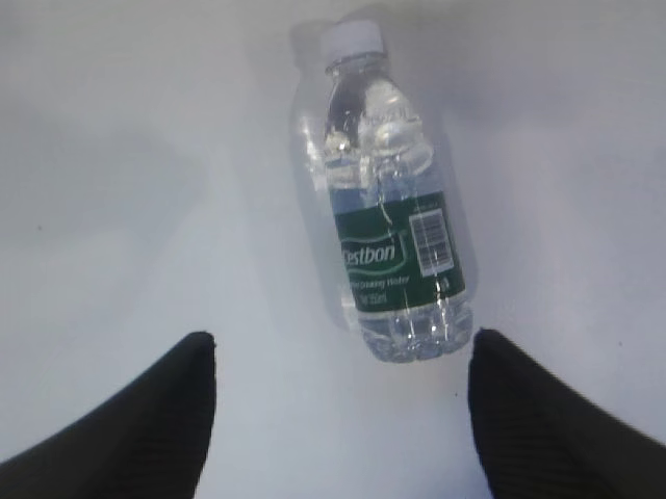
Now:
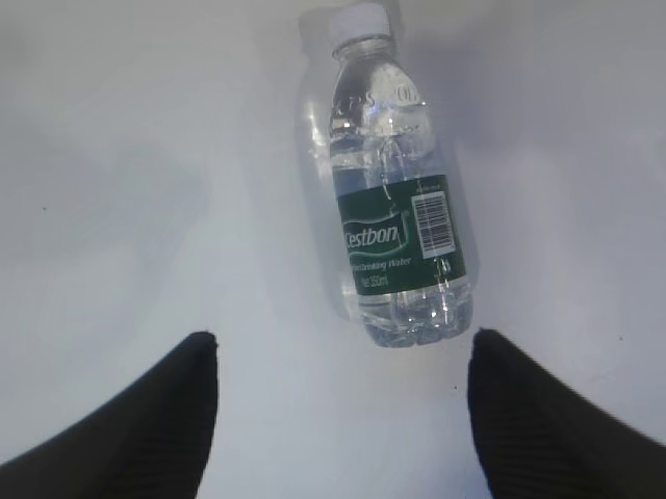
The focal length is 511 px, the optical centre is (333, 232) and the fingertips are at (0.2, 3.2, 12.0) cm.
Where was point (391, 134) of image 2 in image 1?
[387, 154]
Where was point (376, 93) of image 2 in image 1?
[370, 111]
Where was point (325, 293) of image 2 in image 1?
[323, 304]
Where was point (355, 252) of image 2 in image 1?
[353, 269]
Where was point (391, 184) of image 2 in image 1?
[388, 203]
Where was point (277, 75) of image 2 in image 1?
[270, 89]
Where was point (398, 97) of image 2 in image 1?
[392, 115]
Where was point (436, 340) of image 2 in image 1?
[436, 355]
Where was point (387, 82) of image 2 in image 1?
[382, 100]
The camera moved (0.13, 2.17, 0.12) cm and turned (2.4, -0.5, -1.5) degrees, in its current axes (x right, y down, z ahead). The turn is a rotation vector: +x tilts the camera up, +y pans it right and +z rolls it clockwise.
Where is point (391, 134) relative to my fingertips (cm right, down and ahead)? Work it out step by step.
Match in image 1: (387, 154)
Lens distortion: small
Corrected for the turn = (387, 154) rotated by (-2.4, 0.5, 1.5) degrees = (393, 177)
Parallax in y = 177 - 134 = 43 px
Pixels from centre = 177 - 232 = -55 px
Depth = (focal length * move down - pixels from centre * move ahead) / parallax = (511 * 2.17 - (-55) * 0.12) / 43 = (1108.87 - (-6.6)) / 43 = 1115.47 / 43 = 25.9 cm
Right of the camera = (x - centre x) * depth / focal length = (391 - 333) * 25.9 / 511 = 2.9 cm
Down from the camera = (y - centre y) * depth / focal length = (134 - 232) * 25.9 / 511 = -5.0 cm
From the fingertips = (right, down, depth) - fingertips = (2.9, -5.0, 25.9) - (0.2, 3.2, 12.0) = (2.7, -8.2, 13.9) cm
Would closing now pinch that exact spot? no
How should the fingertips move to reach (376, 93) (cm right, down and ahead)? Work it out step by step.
Match in image 1: (370, 111)
Lens distortion: small
Corrected for the turn = (370, 111) rotated by (-2.4, 0.5, 1.5) degrees = (377, 134)
Parallax in y = 134 - 93 = 41 px
Pixels from centre = 134 - 232 = -98 px
Depth = (focal length * move down - pixels from centre * move ahead) / parallax = (511 * 2.17 - (-98) * 0.12) / 41 = (1108.87 - (-11.76)) / 41 = 1120.63 / 41 = 27.3 cm
Right of the camera = (x - centre x) * depth / focal length = (376 - 333) * 27.3 / 511 = 2.3 cm
Down from the camera = (y - centre y) * depth / focal length = (93 - 232) * 27.3 / 511 = -7.4 cm
From the fingertips = (right, down, depth) - fingertips = (2.3, -7.4, 27.3) - (0.2, 3.2, 12.0) = (2.1, -10.6, 15.3) cm
Would closing now pinch that exact spot? no
